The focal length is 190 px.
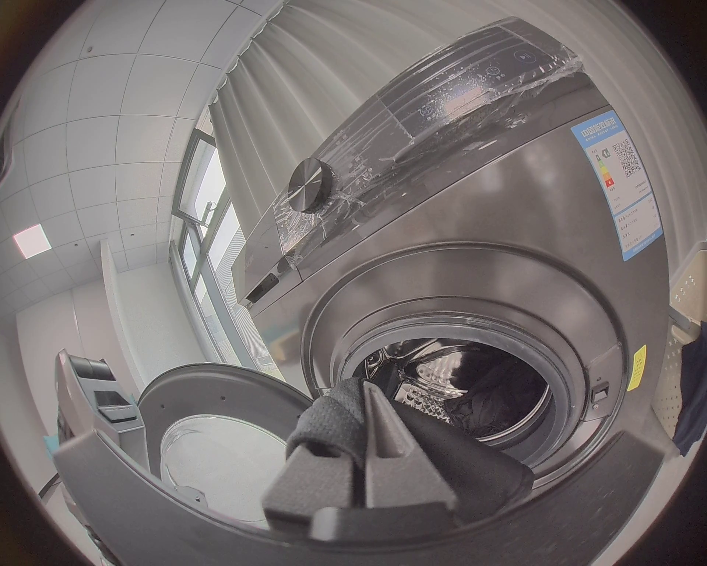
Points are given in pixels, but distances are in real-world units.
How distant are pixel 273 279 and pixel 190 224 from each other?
3.251 meters

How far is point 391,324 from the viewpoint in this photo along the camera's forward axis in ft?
0.644

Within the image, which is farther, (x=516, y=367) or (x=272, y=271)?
(x=516, y=367)

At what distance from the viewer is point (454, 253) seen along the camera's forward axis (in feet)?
0.481

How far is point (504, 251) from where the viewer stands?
0.124m

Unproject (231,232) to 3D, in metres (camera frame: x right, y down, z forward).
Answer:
(-1.339, -0.549, 1.822)

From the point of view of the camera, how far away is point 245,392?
25.3cm

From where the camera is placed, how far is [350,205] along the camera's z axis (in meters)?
0.171

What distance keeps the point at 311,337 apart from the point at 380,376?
0.333 meters

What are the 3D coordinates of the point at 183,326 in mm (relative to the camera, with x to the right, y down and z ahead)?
(-3065, 789, 2668)

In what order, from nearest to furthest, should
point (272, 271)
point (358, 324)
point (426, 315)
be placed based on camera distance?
point (426, 315), point (358, 324), point (272, 271)

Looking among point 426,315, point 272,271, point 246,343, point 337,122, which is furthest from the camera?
point 246,343

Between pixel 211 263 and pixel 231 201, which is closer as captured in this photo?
pixel 231 201

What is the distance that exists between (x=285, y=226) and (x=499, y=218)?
0.743ft

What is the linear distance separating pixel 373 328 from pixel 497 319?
129 mm

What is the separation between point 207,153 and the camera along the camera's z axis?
5.102 ft

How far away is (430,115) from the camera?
0.113 m

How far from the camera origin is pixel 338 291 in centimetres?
22.4

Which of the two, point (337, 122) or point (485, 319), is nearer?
point (485, 319)

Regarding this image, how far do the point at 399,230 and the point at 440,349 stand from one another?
43.8 cm

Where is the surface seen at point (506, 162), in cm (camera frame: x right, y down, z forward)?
(11.1, -8.7, 10.1)

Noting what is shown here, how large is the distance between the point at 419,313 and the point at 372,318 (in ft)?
0.181

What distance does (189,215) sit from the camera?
214.4 cm
